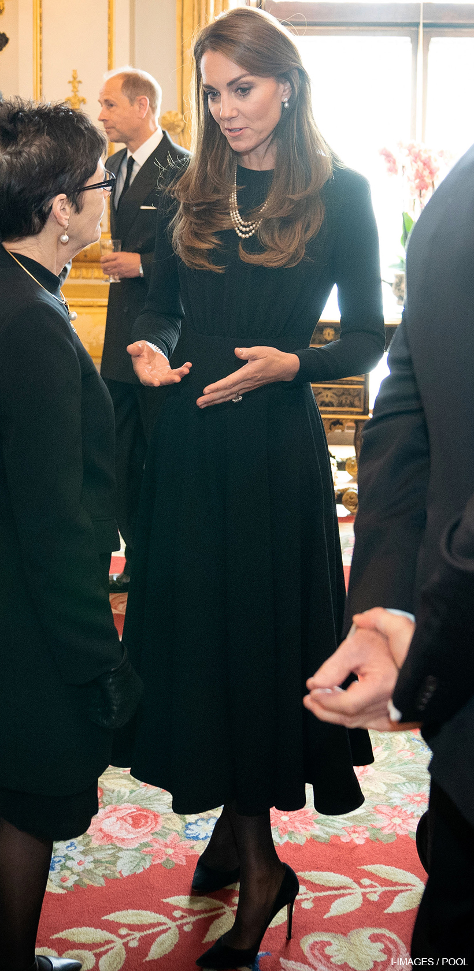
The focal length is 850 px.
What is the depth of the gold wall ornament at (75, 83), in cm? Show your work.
Opposite edges: (76, 70), (69, 105)
Real size ≈ 26.4 cm
Apparent size = √((76 - 69)² + (105 - 70)²) = 36 px
Distance from the camera = focal length · real size / apparent size = 850 · 26.4 / 36 = 623.3 cm
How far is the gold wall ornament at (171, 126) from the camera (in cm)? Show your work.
Opposite edges: (167, 110), (177, 142)
Real size ≈ 23.1 cm
Apparent size = √((177 - 167)² + (142 - 110)²) = 34 px
Distance from the camera = focal length · real size / apparent size = 850 · 23.1 / 34 = 577.5 cm
